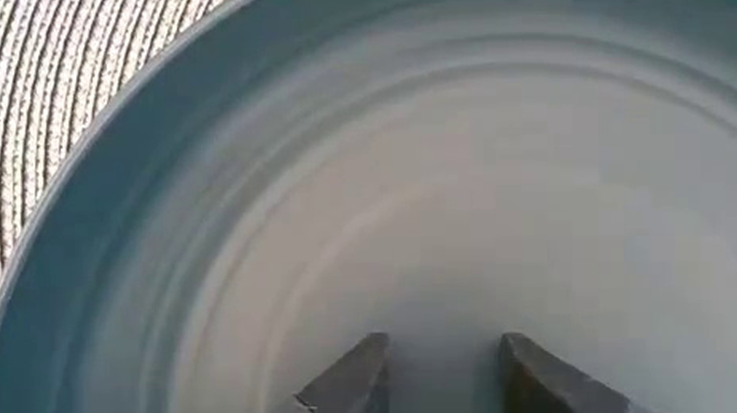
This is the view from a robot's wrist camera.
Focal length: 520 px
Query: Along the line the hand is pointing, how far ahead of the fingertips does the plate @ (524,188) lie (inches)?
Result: 0.9
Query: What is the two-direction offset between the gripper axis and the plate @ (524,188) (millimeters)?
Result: right 19, up 33
